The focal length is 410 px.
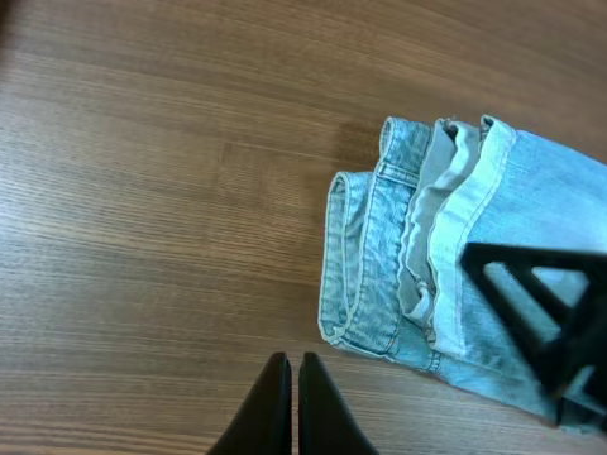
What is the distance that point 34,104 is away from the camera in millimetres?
299

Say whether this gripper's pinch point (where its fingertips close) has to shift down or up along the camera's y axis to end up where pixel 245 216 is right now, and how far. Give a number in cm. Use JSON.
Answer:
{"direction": "up", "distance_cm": 4.2}

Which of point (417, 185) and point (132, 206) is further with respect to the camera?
point (417, 185)

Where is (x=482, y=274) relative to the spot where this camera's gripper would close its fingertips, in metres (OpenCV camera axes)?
(0.095, -0.009, 0.120)

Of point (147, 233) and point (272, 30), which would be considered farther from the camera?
point (272, 30)

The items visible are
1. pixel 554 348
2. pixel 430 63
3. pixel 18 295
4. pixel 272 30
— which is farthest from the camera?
pixel 430 63

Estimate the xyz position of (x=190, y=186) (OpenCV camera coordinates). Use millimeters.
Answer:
(-89, -32, 320)

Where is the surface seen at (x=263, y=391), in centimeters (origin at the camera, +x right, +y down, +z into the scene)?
(-0.7, 2.9, 7.3)

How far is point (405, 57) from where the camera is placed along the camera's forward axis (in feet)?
1.301

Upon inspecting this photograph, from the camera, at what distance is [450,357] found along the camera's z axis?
1.028 feet

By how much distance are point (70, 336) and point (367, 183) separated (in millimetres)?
244

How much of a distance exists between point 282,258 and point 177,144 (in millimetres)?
123

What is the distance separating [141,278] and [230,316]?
0.072 metres

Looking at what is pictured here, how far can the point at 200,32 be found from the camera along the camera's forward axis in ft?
1.125

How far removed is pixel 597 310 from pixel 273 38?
31.6cm

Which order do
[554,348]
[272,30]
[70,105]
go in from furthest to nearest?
[272,30], [70,105], [554,348]

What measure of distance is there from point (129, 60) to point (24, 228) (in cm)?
15.1

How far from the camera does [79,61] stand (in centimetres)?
31.2

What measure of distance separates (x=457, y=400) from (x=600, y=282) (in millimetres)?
229

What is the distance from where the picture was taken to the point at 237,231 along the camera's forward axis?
0.325 meters

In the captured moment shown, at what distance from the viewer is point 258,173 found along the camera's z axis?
337mm

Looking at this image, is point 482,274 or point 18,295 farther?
point 18,295

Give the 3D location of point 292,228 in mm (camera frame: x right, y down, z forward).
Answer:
(-9, 1, 338)

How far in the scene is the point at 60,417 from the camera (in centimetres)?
27.2

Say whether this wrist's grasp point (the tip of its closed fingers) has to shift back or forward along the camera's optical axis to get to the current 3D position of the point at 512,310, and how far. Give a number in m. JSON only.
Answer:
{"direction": "forward", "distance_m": 0.103}

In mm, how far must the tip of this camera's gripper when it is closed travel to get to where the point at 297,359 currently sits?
237

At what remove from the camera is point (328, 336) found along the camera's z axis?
304 mm
